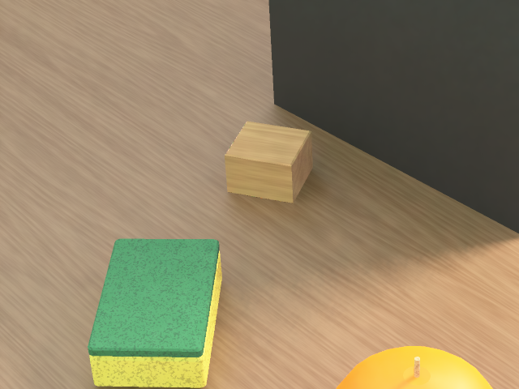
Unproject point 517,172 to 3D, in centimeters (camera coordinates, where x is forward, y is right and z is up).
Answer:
(74.2, 14.7, 1.3)

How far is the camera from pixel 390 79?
78.9 centimetres

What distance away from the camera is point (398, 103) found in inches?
31.24

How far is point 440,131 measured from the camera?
77.6 cm

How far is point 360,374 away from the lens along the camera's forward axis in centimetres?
58.0

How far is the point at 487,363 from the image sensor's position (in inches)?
26.73

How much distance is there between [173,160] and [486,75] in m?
0.221

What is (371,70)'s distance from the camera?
0.799 m

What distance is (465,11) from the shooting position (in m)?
0.716

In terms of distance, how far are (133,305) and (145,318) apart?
1.2cm

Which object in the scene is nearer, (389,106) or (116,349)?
(116,349)

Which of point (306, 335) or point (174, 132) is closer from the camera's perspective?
point (306, 335)

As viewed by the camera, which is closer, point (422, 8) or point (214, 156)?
point (422, 8)

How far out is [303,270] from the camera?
74.8 centimetres

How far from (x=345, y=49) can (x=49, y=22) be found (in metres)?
0.293

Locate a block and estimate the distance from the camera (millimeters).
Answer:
(268, 161), 786 millimeters

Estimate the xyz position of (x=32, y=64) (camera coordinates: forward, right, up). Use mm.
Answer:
(952, -166, 95)

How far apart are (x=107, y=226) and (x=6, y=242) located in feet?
0.200
